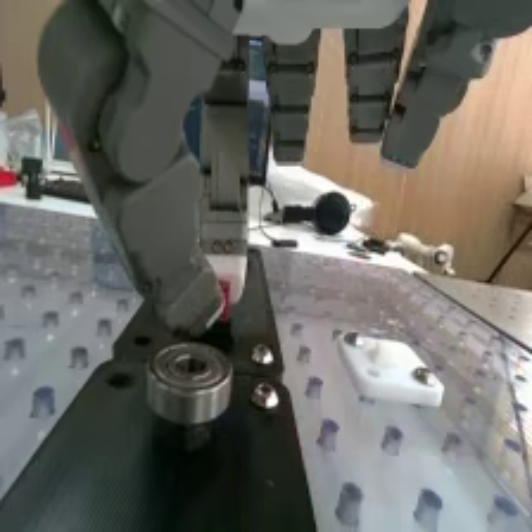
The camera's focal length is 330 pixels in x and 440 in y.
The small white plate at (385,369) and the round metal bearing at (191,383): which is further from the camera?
The small white plate.
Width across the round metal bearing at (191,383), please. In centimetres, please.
2.2 centimetres.
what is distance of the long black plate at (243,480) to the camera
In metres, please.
0.082 metres.
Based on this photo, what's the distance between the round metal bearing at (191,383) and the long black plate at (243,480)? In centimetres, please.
2.3 centimetres.
